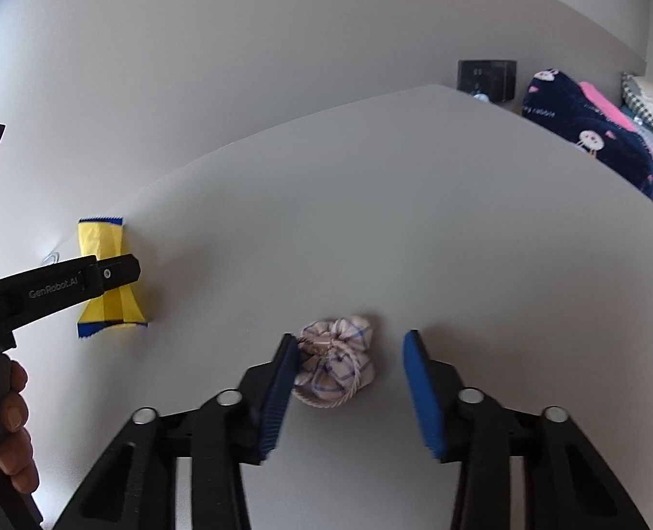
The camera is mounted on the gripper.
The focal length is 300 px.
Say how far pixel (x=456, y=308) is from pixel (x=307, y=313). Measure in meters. 0.074 metres
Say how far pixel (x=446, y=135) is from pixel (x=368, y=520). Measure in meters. 0.295 metres
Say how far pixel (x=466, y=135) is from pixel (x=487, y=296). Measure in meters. 0.188 metres
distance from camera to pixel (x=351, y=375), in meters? 0.110 metres
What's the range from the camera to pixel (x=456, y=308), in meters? 0.134 metres
